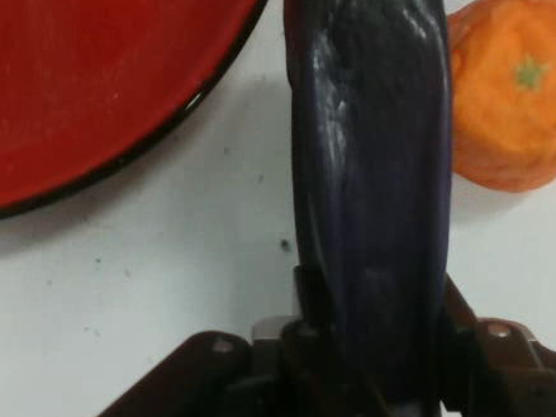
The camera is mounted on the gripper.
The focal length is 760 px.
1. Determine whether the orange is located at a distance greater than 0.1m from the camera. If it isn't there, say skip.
yes
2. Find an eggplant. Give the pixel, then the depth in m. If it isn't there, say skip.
371,184, 0.152m
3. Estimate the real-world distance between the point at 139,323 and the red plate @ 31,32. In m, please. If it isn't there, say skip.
0.107
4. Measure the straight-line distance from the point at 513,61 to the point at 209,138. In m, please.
0.104
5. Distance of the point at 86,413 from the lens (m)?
0.265
